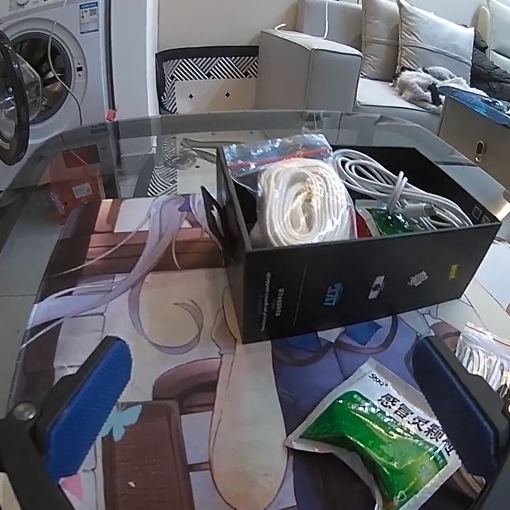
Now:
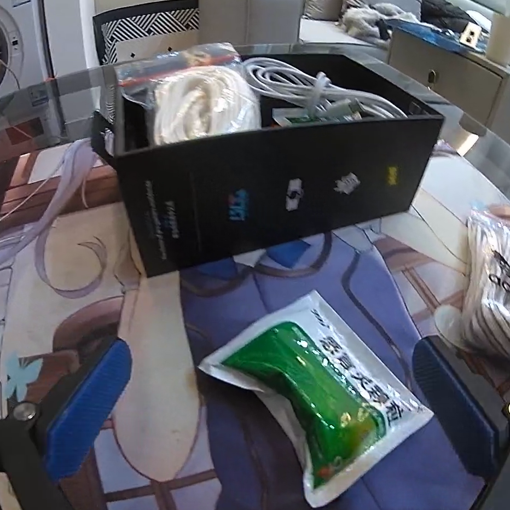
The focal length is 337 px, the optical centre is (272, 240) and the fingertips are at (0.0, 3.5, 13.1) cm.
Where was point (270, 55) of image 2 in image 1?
[354, 145]
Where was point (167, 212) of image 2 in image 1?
[277, 296]
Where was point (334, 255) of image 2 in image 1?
[399, 335]
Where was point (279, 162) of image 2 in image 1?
[370, 263]
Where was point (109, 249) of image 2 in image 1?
[205, 313]
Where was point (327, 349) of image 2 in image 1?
[386, 405]
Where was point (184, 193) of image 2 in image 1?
[295, 283]
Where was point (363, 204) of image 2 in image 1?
[426, 293]
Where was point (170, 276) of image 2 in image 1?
[263, 345]
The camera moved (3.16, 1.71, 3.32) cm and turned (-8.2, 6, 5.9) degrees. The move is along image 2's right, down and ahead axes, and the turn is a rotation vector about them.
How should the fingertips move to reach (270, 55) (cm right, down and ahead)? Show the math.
In image 1: (354, 145)
Lens distortion: too large to triangulate
Depth ≈ 22.4 cm
Right of the camera ≈ -0.2 cm
Down from the camera ≈ -13.8 cm
Offset = (right, down, depth) − fingertips = (-0.2, -13.8, 22.4) − (0.0, 3.5, 13.1) = (-0.2, -17.3, 9.3) cm
Between the fingers? no
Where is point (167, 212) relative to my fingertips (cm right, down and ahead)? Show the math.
In image 1: (277, 296)
Lens distortion: small
Corrected for the turn = (277, 296) rotated by (8.2, -6, -5.9) degrees = (245, 248)
Shift in x = 245 − 167 = 78 px
Pixels from centre = 245 − 272 = -27 px
Depth = (focal length × move right − pixels from centre × move ahead) ÷ shift = (337 × 3.16 − (-27) × 3.32) ÷ 78 = (1064.92 − (-89.64)) ÷ 78 = 1154.56 ÷ 78 = 14.8 cm
Right of the camera ≈ -4.8 cm
Down from the camera ≈ -1.3 cm
Offset = (right, down, depth) − fingertips = (-4.8, -1.3, 14.8) − (0.0, 3.5, 13.1) = (-4.8, -4.8, 1.7) cm
Between the fingers? no
